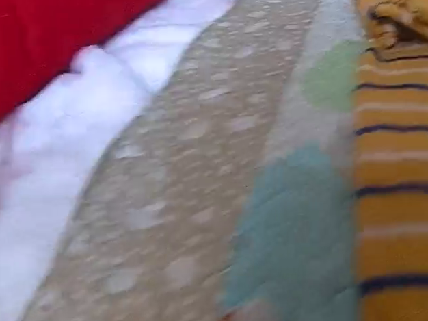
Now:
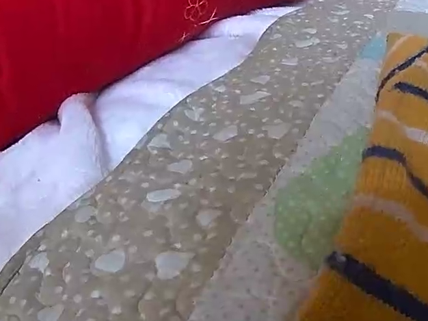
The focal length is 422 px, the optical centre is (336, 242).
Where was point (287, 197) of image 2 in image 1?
[310, 82]
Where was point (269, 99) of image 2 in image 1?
[268, 27]
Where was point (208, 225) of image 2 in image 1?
[260, 104]
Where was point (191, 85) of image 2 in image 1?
[196, 25]
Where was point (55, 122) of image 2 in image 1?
[72, 72]
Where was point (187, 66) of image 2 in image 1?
[179, 13]
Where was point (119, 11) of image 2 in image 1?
out of view
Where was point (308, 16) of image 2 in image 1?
out of view
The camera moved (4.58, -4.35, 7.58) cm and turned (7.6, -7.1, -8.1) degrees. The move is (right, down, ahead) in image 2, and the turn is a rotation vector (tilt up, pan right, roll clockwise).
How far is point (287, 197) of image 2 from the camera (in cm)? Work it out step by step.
Match in image 1: (310, 82)
Lens distortion: too large to triangulate
Depth by eye ≈ 17.2 cm
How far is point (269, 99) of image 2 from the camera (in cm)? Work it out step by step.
Match in image 1: (268, 27)
Lens distortion: too large to triangulate
Depth by eye ≈ 23.7 cm
